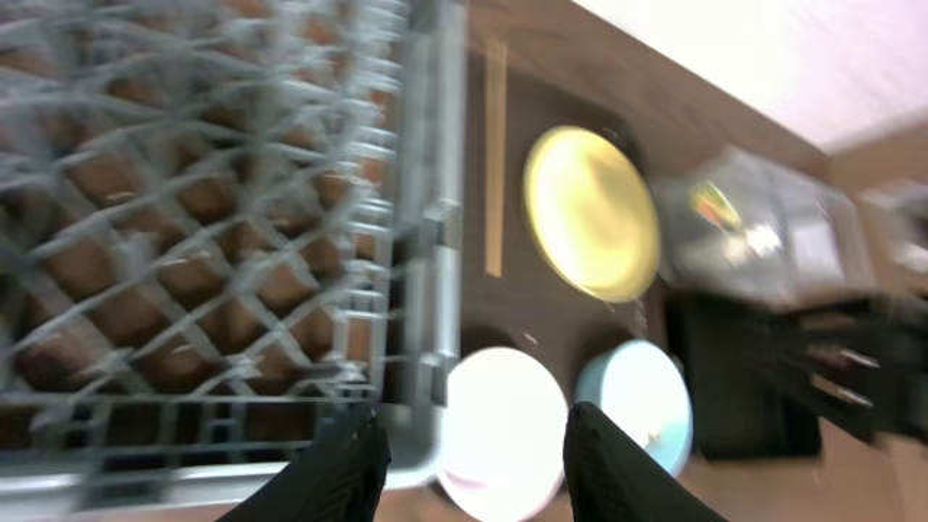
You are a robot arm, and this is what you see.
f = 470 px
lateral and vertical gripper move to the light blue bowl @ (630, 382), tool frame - right by 16.3 centimetres, then down by 24.5 centimetres
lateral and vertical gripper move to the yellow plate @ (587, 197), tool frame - right by 13.0 centimetres, then down by 9.1 centimetres
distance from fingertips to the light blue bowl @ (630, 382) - 42.0 centimetres
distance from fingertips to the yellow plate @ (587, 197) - 44.7 centimetres
